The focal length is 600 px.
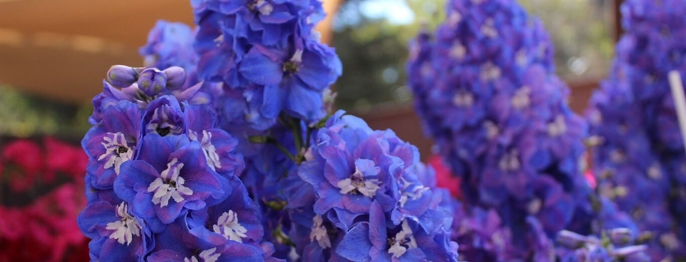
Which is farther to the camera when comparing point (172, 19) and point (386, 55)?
point (386, 55)

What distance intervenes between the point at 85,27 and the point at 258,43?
3.54 meters

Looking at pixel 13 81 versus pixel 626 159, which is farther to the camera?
pixel 13 81

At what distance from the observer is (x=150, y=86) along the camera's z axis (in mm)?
473

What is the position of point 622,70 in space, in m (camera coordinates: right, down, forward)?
(0.59, -0.13, 1.26)

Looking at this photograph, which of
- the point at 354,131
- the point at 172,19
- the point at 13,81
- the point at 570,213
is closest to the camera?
the point at 354,131

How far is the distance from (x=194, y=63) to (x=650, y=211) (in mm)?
920

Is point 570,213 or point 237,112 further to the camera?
point 570,213

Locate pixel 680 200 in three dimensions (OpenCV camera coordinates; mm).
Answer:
(670, 139, 1189)

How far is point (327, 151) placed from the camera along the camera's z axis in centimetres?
49

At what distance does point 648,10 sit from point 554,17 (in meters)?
8.60

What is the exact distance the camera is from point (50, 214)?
1.22 metres

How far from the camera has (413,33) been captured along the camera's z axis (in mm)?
9828

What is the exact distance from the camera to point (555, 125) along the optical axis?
976 mm

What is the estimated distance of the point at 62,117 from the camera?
9.85 metres

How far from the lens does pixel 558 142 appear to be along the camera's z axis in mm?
953

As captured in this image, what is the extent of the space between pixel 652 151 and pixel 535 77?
15.9 inches

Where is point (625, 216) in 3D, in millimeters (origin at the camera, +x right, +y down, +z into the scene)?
(447, 136, 949)

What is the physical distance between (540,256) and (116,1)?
2.96m

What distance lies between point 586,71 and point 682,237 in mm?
7179

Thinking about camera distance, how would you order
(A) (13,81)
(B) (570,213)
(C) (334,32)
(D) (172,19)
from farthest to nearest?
1. (C) (334,32)
2. (A) (13,81)
3. (D) (172,19)
4. (B) (570,213)

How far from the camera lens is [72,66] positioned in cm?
428

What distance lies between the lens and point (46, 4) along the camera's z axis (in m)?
3.03
